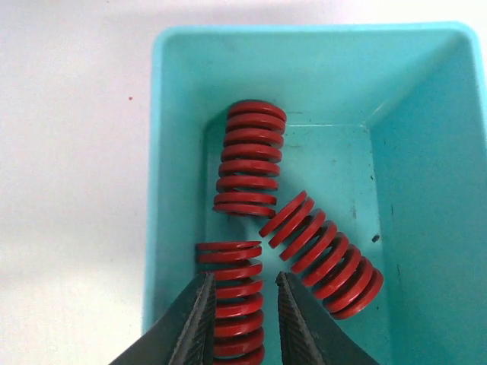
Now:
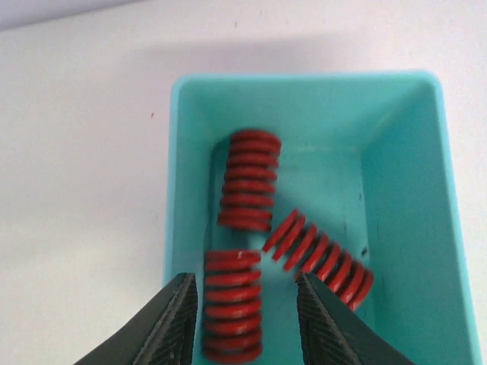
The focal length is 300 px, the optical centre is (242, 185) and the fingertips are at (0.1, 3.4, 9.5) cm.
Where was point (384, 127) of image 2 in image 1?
[403, 96]
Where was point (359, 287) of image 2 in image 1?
[369, 284]
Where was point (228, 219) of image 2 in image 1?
[226, 204]
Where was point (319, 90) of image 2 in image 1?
[330, 48]
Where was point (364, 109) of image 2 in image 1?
[380, 76]
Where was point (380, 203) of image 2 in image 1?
[394, 185]
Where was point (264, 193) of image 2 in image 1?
[267, 174]
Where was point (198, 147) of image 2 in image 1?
[188, 124]
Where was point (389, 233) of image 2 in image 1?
[406, 219]
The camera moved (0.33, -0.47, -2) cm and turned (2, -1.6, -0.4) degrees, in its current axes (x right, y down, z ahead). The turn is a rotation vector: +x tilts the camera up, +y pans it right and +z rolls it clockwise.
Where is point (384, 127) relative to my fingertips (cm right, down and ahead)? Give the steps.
In image 1: (403, 96)
Lens distortion: small
Corrected for the turn = (403, 96) rotated by (-2, 1.6, 0.4) degrees = (413, 107)
Parallax in x = 413 − 384 = 29 px
Pixels from centre = 413 − 242 = 171 px
Depth = (focal length × move right − pixels from centre × move ahead) ÷ parallax = (300 × 0.33 − 171 × (-2)) ÷ 29 = (99 − (-342)) ÷ 29 = 441 ÷ 29 = 15.2 cm
Right of the camera = (x − centre x) × depth ÷ focal length = (384 − 242) × 15.2 ÷ 300 = 7.2 cm
Down from the camera = (y − centre y) × depth ÷ focal length = (127 − 185) × 15.2 ÷ 300 = -2.9 cm
Offset = (right, down, depth) − fingertips = (7.2, -2.9, 15.2) − (0.1, 3.4, 9.5) = (7.1, -6.3, 5.7) cm
Between the fingers? no
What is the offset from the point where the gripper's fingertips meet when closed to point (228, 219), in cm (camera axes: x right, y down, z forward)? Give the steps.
In image 1: (226, 204)
Lens distortion: small
Corrected for the turn = (226, 204) rotated by (-2, 1.6, 0.4) degrees = (234, 214)
Parallax in x = 234 − 228 = 6 px, too small to triangulate
Depth by eye ≈ 14.8 cm
Right of the camera = (x − centre x) × depth ÷ focal length = (228 − 242) × 14.8 ÷ 300 = -0.7 cm
Down from the camera = (y − centre y) × depth ÷ focal length = (219 − 185) × 14.8 ÷ 300 = 1.7 cm
Offset = (right, down, depth) − fingertips = (-0.7, 1.7, 14.8) − (0.1, 3.4, 9.5) = (-0.8, -1.7, 5.3) cm
Between the fingers? no
